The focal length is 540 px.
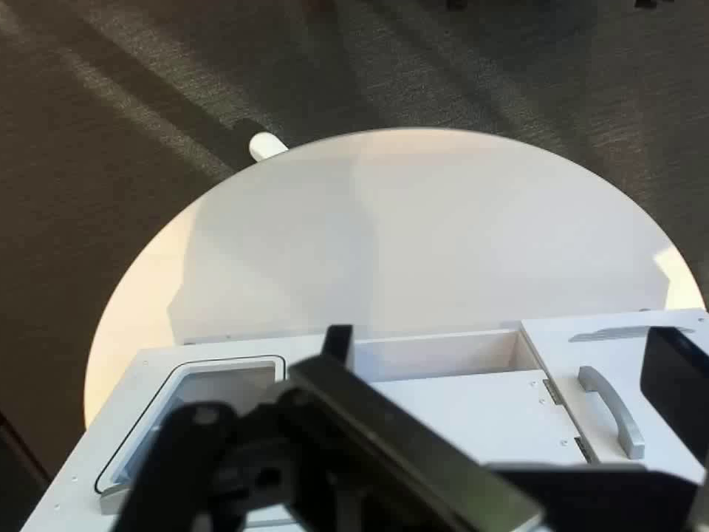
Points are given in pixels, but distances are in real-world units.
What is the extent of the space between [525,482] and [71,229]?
1.53 meters

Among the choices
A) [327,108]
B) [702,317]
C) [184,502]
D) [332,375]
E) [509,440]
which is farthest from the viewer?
[327,108]

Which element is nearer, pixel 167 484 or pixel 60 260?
pixel 167 484

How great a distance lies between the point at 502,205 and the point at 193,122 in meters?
0.88

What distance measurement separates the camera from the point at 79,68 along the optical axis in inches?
50.49

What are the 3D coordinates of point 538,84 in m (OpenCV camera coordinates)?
(0.439, -0.433, 1.263)

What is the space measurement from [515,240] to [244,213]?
1.171 feet

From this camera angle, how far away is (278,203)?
2.299ft

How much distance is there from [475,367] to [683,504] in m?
0.66

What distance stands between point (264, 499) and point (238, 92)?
1.28m

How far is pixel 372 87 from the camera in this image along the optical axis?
127.3 cm

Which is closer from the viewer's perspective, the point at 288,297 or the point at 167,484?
the point at 167,484

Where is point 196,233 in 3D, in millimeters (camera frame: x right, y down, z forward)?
(-203, -43, 723)

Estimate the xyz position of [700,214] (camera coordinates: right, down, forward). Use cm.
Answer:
(92.4, -13.8, 138.0)

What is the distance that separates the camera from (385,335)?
2.520ft

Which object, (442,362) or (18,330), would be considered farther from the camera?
(18,330)

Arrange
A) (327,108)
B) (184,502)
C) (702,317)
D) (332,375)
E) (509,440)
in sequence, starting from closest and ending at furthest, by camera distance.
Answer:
(184,502) < (332,375) < (509,440) < (702,317) < (327,108)

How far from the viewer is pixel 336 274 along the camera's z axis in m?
0.73

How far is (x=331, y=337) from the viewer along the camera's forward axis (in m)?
0.14

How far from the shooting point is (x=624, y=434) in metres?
0.48

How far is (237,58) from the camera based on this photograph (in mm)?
1259

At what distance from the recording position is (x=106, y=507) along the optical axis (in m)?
0.48

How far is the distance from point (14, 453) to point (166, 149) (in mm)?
1062
